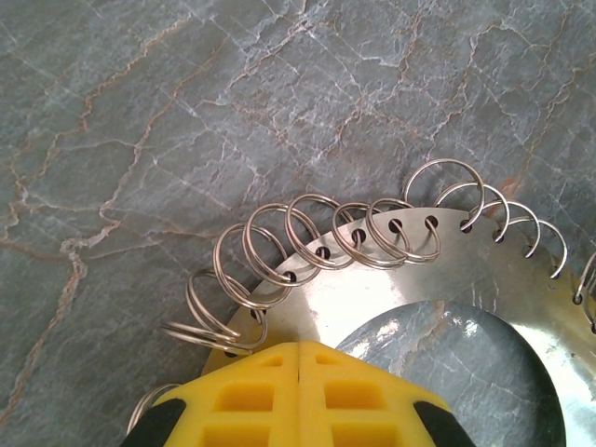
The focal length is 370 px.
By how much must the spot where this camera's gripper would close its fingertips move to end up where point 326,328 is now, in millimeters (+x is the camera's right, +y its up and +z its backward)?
(8, 7, -4)

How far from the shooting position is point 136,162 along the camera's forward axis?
0.09m

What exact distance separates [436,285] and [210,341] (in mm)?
65

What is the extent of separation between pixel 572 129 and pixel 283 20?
0.358ft

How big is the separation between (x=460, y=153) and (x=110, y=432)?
0.13 m

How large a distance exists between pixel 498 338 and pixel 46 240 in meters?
0.13

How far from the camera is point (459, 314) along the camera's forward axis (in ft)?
0.38

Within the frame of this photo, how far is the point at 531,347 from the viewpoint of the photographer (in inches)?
4.44

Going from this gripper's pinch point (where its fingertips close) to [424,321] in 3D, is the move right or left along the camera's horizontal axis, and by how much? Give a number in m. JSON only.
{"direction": "right", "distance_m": 0.039}

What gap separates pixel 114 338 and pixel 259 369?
0.04 meters

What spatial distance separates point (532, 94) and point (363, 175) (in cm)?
7.2

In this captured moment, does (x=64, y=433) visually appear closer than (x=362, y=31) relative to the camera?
Yes

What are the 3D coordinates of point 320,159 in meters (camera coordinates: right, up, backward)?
(0.008, 0.019, -0.105)

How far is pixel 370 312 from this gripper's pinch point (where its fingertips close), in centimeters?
2.4

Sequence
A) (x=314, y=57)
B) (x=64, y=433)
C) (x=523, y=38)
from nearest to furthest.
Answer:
(x=64, y=433) → (x=314, y=57) → (x=523, y=38)

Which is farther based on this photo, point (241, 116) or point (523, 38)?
point (523, 38)

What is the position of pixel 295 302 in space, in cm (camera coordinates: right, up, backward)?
(0.1, -2.0, -9.6)

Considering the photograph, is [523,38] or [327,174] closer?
[327,174]

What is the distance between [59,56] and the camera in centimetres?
8.9

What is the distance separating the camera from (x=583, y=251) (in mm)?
129

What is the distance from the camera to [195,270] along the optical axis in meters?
0.10

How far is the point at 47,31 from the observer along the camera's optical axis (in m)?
0.09

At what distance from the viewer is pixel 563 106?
13.0cm

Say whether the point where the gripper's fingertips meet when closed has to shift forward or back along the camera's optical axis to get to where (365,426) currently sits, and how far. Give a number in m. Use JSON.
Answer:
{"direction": "back", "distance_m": 0.035}

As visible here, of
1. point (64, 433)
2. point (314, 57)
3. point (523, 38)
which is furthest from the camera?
point (523, 38)

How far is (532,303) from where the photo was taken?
4.38 inches

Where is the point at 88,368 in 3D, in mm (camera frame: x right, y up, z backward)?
(-49, -35, -88)
